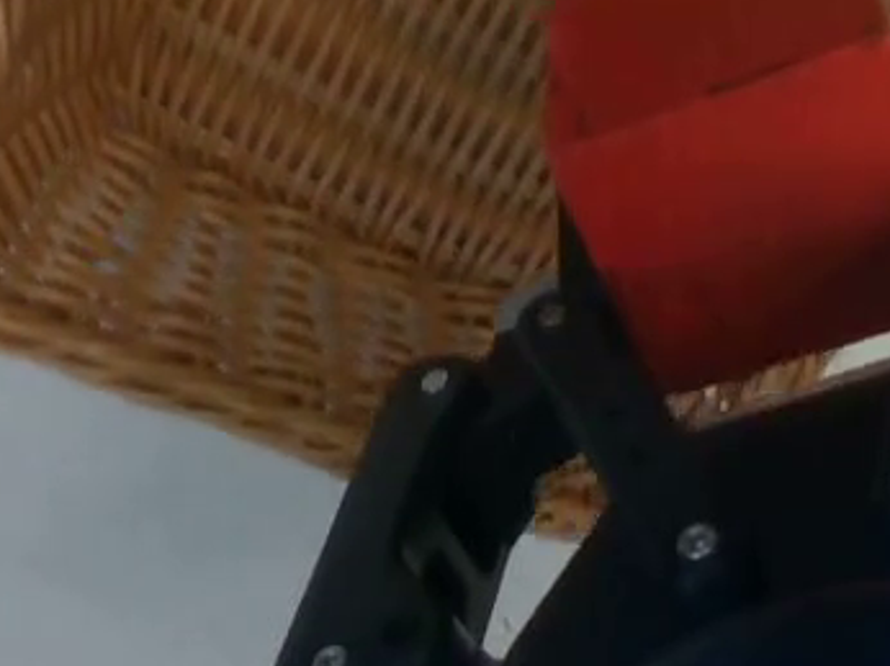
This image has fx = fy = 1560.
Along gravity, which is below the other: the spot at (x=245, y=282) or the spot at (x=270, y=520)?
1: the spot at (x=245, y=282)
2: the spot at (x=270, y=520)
2
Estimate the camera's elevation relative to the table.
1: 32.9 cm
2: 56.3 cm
1
